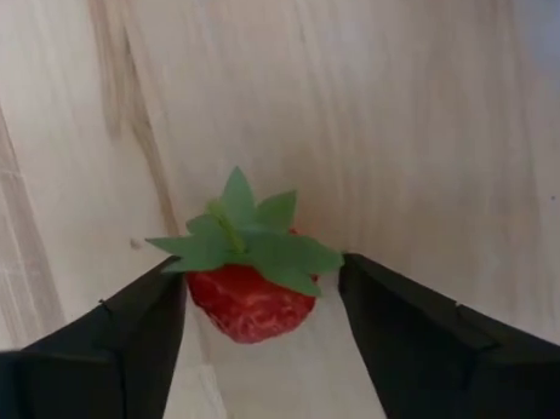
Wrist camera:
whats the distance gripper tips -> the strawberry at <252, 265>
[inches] 0.6
